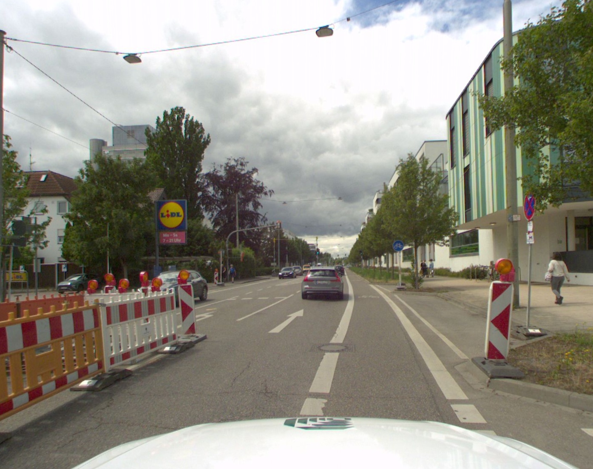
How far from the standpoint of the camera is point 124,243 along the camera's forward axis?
3150 cm

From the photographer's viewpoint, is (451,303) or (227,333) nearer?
(227,333)

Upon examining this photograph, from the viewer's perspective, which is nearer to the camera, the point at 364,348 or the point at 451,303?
the point at 364,348

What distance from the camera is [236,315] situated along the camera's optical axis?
12559 millimetres

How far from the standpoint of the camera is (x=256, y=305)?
15.4 meters

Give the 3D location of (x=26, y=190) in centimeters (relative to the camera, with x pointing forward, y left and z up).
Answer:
(1873, 1178, 184)

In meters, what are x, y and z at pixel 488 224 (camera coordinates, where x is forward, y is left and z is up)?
(26.92, -12.74, 0.63)

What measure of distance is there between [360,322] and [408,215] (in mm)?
12062

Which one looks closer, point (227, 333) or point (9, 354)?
point (9, 354)

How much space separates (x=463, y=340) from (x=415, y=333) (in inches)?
43.5

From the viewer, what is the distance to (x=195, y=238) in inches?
1727

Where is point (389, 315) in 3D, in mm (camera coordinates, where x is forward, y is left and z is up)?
(11705, -2709, -2313)

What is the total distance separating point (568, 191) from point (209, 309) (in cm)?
1197

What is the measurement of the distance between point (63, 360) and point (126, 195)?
2931cm

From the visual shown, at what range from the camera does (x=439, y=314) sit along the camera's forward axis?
11.7 m

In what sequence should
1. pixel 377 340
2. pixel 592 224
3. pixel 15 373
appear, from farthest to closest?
pixel 592 224 → pixel 377 340 → pixel 15 373

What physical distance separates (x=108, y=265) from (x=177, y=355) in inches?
1098

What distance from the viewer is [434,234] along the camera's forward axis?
808 inches

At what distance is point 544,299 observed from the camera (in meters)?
12.9

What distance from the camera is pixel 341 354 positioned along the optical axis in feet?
21.4

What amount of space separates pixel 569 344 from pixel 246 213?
203 ft

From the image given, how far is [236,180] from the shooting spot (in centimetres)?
6892

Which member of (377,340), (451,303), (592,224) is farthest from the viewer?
(592,224)
